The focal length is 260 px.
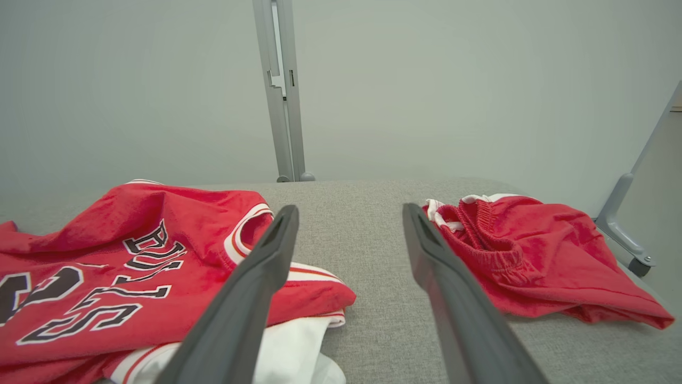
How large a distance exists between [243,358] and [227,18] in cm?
66.8

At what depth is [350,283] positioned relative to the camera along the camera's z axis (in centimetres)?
23.8

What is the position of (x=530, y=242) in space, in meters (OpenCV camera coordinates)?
(0.172, 0.047, 0.234)

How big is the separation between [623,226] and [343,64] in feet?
3.25

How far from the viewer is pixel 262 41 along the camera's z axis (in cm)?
57.2

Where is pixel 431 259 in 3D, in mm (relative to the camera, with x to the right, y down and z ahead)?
(27, 20, 78)

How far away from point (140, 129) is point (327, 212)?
0.61 metres

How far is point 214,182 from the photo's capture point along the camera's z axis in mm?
729

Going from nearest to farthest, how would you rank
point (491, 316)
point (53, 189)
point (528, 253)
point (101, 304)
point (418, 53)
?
point (491, 316), point (101, 304), point (528, 253), point (418, 53), point (53, 189)

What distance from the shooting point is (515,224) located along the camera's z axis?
26.6cm

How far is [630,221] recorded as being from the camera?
77.0 cm

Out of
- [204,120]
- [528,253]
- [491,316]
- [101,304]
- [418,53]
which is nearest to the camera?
[491,316]

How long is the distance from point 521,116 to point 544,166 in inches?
7.15

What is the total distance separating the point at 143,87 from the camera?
0.60m

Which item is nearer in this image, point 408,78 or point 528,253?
point 528,253

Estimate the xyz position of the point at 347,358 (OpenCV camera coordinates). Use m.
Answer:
(0.005, 0.118, 0.183)

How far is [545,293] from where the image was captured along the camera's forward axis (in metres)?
0.20

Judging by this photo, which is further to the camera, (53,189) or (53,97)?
(53,189)

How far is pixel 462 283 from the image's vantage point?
7.0cm

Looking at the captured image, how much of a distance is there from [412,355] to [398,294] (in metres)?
0.05

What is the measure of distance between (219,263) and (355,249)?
0.13 m

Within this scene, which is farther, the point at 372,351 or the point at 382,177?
the point at 382,177

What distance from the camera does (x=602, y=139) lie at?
69.2 cm
